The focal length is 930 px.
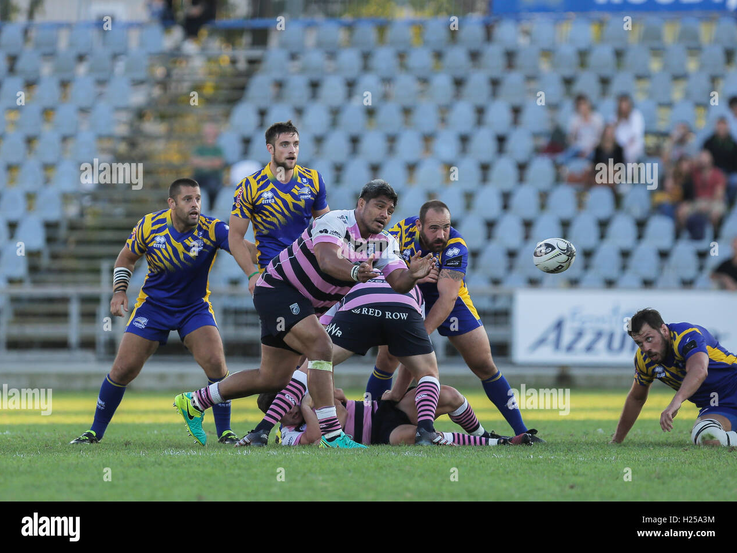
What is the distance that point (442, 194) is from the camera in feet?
56.1

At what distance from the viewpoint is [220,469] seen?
18.9 feet

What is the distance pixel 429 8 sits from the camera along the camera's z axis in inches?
859

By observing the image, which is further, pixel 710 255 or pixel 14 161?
pixel 14 161

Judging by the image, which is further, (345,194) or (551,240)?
(345,194)

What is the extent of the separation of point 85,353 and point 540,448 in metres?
9.29

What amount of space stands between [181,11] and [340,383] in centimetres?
1144

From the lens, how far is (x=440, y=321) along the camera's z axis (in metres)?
7.91

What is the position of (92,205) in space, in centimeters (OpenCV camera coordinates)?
(-549, -142, 1858)

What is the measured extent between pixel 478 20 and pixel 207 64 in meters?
6.14

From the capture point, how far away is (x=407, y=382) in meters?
8.07

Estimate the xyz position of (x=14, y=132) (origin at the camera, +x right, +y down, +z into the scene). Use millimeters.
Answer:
(-7436, -3019, 19623)

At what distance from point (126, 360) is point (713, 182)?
11576 millimetres

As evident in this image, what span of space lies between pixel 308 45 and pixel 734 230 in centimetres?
1014

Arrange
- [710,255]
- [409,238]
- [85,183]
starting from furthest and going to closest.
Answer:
[85,183], [710,255], [409,238]

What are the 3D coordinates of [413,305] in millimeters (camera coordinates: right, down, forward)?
(366, 232, 7578)

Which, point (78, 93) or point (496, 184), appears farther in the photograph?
point (78, 93)

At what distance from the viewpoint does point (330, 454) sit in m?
6.60

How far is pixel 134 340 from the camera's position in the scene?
7894mm

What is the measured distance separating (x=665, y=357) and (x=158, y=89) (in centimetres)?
1578

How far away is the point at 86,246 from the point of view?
17.7m

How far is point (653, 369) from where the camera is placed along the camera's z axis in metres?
7.70

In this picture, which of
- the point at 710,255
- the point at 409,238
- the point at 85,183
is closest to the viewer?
the point at 409,238
